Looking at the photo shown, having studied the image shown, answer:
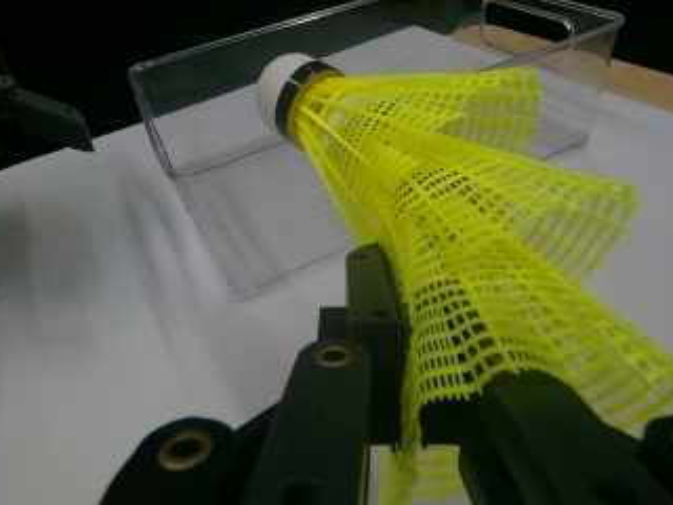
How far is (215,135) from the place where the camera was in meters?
0.342

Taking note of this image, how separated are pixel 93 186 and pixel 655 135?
39.6 cm

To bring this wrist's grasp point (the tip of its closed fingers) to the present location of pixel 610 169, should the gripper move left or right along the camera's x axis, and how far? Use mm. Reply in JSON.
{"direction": "right", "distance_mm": 156}

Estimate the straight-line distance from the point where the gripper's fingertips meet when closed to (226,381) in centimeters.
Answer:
12.4

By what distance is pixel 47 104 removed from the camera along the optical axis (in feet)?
0.781

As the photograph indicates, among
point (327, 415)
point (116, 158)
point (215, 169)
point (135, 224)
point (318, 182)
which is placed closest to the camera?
point (327, 415)

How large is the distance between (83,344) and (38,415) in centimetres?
3.9

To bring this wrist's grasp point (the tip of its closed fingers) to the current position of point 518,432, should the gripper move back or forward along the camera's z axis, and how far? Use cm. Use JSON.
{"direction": "back", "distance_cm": 5.6}

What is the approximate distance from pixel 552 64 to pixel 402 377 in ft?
0.729

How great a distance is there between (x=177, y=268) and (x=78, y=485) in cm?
11.9

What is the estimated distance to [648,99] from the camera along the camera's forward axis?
0.358m

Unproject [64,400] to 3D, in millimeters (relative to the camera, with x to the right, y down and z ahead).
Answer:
(-124, 68, 212)

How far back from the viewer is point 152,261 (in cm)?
27.4

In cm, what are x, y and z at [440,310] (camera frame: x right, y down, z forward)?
(1.8, 1.0, 8.0)

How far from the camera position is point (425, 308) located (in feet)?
0.269

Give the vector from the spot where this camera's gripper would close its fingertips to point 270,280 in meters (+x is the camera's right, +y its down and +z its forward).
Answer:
(-0.048, 0.009, 0.134)

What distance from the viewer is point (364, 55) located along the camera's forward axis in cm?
35.8

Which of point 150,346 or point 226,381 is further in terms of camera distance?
point 150,346

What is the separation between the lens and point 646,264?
218mm

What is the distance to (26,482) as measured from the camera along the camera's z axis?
0.608ft

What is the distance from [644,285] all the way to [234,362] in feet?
0.643

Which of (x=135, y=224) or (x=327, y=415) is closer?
(x=327, y=415)

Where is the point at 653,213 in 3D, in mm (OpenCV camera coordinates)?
(173, -21, 242)

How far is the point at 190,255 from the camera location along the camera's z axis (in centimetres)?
27.3

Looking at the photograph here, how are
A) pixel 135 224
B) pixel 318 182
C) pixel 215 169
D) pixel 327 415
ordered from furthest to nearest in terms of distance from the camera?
pixel 135 224 → pixel 318 182 → pixel 215 169 → pixel 327 415

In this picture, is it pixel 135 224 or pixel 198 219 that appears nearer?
pixel 198 219

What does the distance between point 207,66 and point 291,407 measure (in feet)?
0.977
